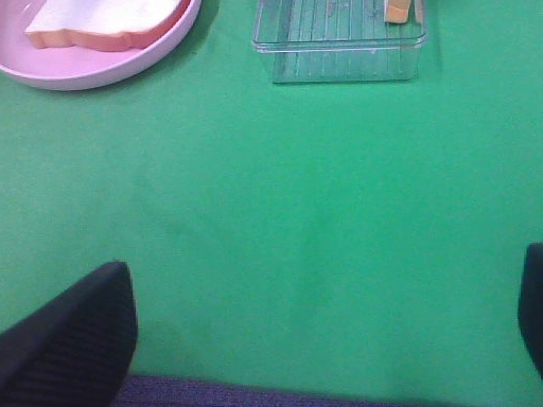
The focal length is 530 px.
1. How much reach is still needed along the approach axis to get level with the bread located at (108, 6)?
37.9 cm.
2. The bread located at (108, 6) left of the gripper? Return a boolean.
true
